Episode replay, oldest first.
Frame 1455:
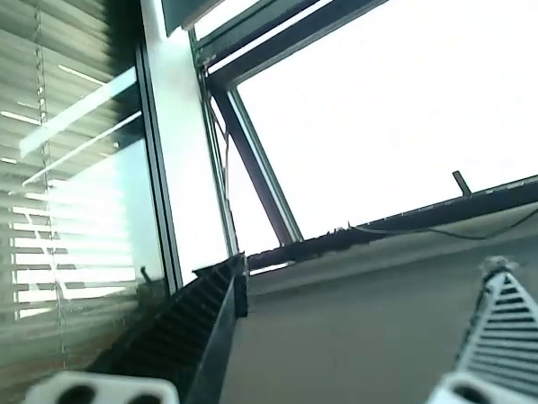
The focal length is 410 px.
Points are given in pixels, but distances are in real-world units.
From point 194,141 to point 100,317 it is 35.9 centimeters.
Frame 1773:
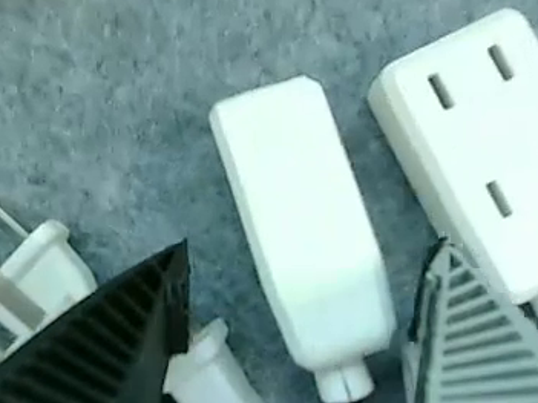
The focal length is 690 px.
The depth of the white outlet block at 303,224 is 12.7 centimeters.
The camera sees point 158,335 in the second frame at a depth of 11.4 centimeters.
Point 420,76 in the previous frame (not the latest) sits 64.1 centimeters from the camera.
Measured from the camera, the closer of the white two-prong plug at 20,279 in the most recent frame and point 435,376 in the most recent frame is point 435,376 in the most recent frame.
